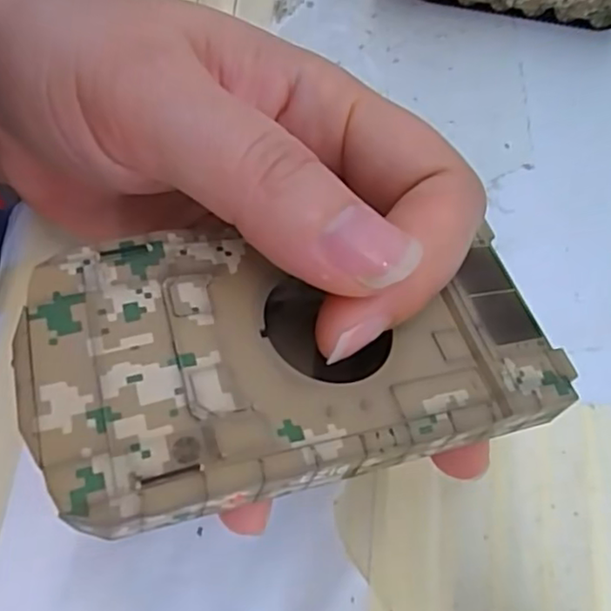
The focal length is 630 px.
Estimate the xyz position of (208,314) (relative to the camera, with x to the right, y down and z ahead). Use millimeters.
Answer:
(-17, 1, 111)

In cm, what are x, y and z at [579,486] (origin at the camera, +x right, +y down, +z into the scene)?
(6.9, 4.5, 16.2)

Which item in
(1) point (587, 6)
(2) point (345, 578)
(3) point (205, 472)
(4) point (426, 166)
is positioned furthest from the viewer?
(1) point (587, 6)

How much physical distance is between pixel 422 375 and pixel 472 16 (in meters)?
0.157

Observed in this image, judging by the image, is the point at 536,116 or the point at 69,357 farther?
the point at 536,116

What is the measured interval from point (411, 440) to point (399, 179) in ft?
0.162

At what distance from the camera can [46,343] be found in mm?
105

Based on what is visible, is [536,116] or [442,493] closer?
[442,493]

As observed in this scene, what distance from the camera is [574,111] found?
203mm

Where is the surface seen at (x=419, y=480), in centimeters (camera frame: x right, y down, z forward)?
(2.8, 4.3, 15.8)

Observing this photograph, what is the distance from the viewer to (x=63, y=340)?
0.105 metres

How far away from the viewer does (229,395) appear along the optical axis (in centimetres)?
10.3

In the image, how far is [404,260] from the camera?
99 millimetres

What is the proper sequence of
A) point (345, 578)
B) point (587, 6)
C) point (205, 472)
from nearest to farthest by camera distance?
point (205, 472), point (345, 578), point (587, 6)

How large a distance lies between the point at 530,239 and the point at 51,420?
0.143 m

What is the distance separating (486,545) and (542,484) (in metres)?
0.021

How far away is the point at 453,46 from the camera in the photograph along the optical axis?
8.29 inches

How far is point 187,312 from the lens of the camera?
110mm

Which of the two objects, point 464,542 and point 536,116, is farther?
point 536,116

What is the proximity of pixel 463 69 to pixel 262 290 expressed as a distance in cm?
13.3

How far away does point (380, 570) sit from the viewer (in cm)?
15.4

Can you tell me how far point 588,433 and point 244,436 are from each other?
107mm

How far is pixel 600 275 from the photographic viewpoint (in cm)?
18.3
